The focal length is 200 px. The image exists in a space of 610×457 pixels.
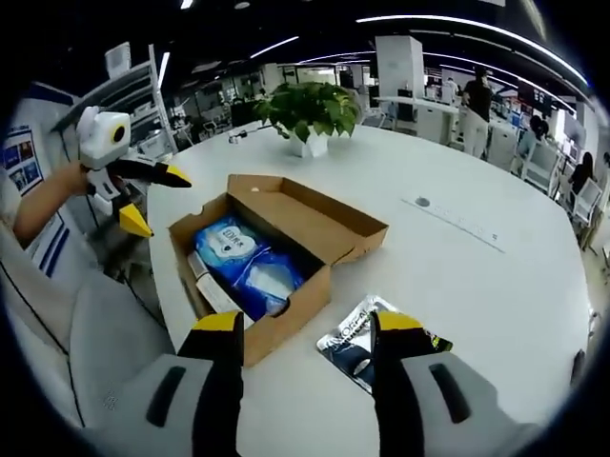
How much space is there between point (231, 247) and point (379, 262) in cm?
26.4

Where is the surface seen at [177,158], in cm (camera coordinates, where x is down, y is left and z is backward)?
(-48.4, 93.1, -118.5)

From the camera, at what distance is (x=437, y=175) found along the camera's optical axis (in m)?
0.53

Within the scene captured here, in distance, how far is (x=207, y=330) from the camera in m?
0.08

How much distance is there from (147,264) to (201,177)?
1.31 metres

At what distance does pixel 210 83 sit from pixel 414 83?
5.95 m

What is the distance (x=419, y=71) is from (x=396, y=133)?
5.15 m

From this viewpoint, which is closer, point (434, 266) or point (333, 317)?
point (333, 317)

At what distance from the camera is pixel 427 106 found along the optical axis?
2141 millimetres

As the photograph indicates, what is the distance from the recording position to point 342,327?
0.25 meters

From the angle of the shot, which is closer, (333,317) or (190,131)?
(333,317)

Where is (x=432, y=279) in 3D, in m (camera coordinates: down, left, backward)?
(0.091, -0.212, -0.280)

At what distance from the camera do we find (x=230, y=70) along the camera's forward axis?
4668 millimetres

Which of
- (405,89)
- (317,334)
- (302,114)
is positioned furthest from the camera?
(405,89)

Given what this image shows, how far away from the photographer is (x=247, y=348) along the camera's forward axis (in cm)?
18.6

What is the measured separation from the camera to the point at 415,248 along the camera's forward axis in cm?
33.8

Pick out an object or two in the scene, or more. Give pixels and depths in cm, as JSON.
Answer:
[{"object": "open cardboard shoe box", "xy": [315, 224], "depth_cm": 36.1}]

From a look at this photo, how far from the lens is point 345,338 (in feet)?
0.77
